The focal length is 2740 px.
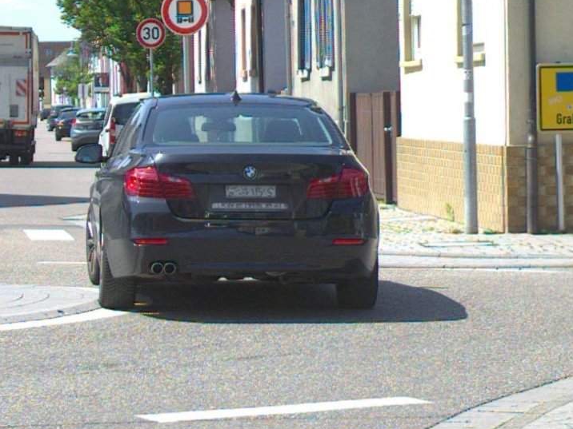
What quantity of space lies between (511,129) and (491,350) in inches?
548

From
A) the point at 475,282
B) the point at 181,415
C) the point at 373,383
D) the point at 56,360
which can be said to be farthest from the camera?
the point at 475,282

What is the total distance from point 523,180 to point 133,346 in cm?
1280

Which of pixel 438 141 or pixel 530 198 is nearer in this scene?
pixel 530 198

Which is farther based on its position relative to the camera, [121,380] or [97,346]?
[97,346]

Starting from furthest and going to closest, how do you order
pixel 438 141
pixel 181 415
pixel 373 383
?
1. pixel 438 141
2. pixel 373 383
3. pixel 181 415

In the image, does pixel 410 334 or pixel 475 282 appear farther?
pixel 475 282

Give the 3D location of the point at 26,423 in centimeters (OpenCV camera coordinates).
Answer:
(-119, 95, 1260)

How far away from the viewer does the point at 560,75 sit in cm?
2822

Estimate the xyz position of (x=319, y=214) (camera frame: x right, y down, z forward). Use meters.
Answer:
(0.21, 0.00, 17.38)

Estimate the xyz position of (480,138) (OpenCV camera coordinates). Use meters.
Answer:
(2.24, -0.88, 31.71)

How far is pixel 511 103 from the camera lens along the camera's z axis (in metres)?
29.6

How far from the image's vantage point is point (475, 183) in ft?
105

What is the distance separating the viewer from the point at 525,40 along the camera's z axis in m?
28.6

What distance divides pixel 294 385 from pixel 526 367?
4.89ft

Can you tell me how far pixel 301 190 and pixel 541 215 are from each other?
1124 cm

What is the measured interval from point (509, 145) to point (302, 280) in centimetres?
1239

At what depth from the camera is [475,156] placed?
31.9 meters

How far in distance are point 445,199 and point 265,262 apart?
55.9 ft

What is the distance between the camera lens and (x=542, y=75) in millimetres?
28363

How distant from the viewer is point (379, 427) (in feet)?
41.1

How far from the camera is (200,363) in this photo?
15.2 m

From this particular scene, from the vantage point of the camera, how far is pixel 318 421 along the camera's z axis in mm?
12798
